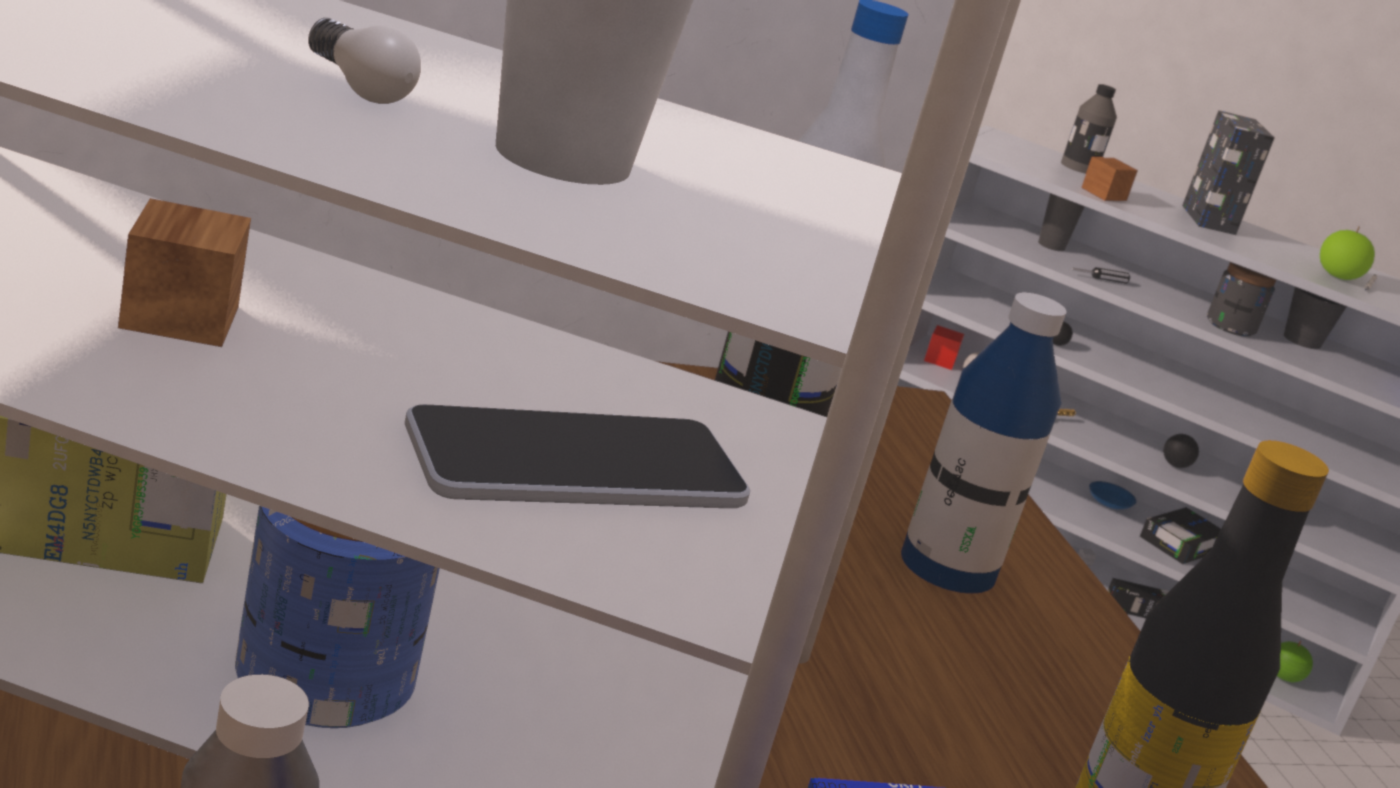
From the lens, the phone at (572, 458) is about 75 cm away.
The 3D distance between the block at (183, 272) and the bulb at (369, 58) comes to 14 cm.
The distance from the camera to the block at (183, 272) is 77 cm.
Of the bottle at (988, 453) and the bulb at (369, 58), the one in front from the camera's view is the bulb.
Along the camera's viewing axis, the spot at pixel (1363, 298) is 256 cm out.
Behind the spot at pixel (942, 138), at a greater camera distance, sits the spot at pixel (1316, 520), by 222 cm.
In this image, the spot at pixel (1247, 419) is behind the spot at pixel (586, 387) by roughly 190 cm.
